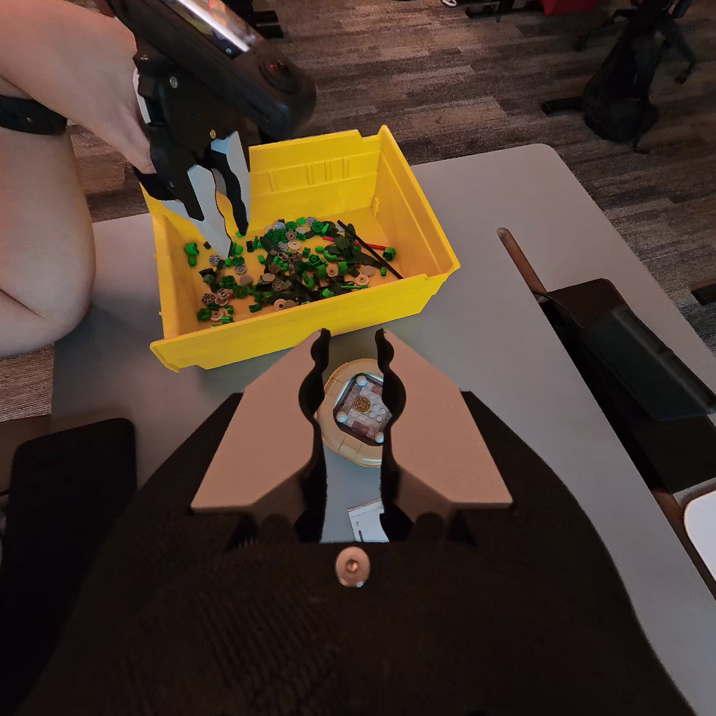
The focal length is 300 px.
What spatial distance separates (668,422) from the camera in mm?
340

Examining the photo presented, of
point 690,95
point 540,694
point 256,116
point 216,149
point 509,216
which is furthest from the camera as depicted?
point 690,95

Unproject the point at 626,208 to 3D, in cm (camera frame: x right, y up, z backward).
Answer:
(130.4, 72.5, -145.8)

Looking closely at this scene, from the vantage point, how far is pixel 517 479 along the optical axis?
2.69 inches

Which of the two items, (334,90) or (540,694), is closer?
(540,694)

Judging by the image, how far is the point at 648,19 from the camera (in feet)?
4.514

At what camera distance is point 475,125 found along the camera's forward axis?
164.0cm

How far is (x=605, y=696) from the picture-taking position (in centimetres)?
3.8

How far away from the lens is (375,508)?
0.296m

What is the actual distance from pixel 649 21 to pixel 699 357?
2.063 metres

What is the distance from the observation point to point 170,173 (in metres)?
0.218

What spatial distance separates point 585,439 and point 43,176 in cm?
56.1

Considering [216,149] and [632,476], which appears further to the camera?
[632,476]

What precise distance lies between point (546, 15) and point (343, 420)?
3336mm

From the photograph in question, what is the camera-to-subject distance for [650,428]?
1.105ft

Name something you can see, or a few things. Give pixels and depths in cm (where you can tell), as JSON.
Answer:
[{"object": "grey table", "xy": [503, 348], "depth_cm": 36.6}, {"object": "printed sheet", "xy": [366, 521], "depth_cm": 29.1}, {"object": "round tan lego build", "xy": [358, 410], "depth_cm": 28.6}, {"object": "dark flat case", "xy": [635, 364], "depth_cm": 32.5}, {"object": "yellow bin", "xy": [294, 341]}]

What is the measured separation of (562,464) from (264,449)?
0.353m

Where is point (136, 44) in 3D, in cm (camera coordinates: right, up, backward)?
(-13.2, 18.7, -17.9)
